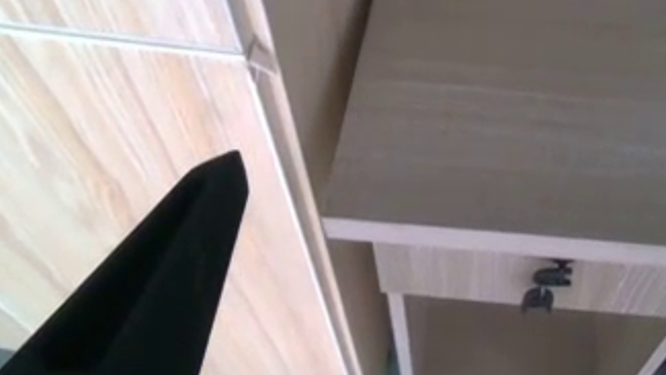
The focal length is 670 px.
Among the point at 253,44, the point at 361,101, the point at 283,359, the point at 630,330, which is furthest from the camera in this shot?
the point at 283,359

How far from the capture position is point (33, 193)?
2.122 feet

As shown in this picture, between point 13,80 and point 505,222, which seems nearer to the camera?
point 505,222

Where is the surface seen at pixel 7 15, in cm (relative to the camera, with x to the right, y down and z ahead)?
(-19.5, -10.5, 45.2)

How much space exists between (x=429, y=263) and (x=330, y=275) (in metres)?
0.151

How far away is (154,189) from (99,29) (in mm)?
175

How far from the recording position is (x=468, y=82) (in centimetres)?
53.7

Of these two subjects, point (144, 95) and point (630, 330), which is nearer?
point (144, 95)

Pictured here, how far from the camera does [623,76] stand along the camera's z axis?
52.5cm

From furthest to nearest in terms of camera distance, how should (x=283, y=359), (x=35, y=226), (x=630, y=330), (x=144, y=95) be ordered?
(x=283, y=359) → (x=630, y=330) → (x=35, y=226) → (x=144, y=95)

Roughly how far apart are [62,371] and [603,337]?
96.1 cm

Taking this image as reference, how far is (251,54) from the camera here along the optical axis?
1.406ft

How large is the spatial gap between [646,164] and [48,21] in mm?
411

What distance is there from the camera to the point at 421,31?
1.886 feet

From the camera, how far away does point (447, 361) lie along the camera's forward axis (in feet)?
3.305

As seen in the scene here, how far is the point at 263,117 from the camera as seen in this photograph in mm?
471

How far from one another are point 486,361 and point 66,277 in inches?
22.91

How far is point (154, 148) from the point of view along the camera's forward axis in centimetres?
53.5

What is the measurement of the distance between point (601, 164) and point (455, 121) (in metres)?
0.114

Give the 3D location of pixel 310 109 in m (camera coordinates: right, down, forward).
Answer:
(-0.014, -0.058, 0.525)

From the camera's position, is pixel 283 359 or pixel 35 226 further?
pixel 283 359

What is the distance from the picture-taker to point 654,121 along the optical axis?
1.623 feet

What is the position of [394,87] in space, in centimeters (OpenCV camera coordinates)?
(5.1, -7.9, 54.2)
